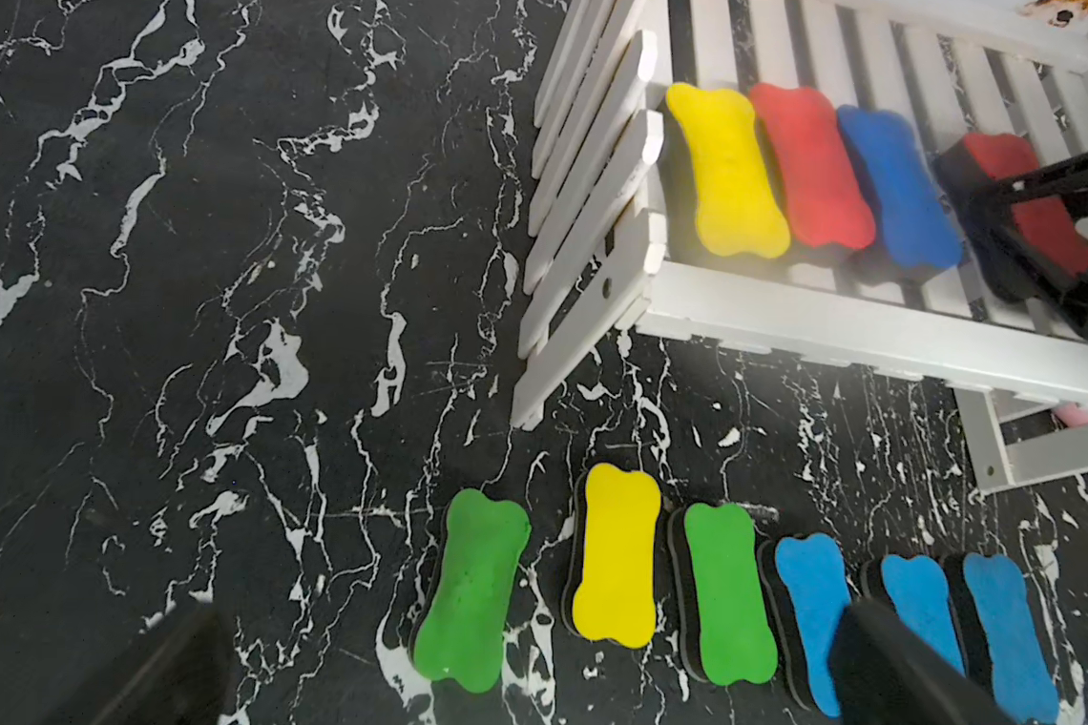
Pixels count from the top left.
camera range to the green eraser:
10.7 inches
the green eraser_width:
1.2 inches
